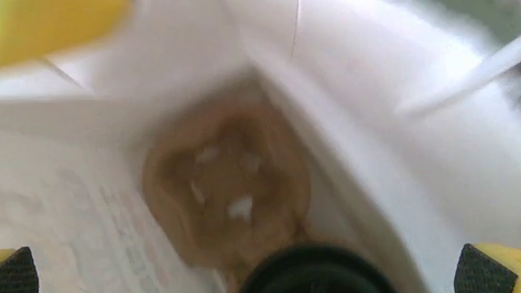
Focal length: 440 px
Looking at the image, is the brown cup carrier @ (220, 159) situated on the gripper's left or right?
Left
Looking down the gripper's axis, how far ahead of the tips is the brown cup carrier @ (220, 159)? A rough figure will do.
About 19 centimetres
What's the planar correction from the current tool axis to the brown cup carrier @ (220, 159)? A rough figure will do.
Left: 1 centimetre, down: 10 centimetres
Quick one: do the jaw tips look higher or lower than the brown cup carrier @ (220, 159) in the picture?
Lower
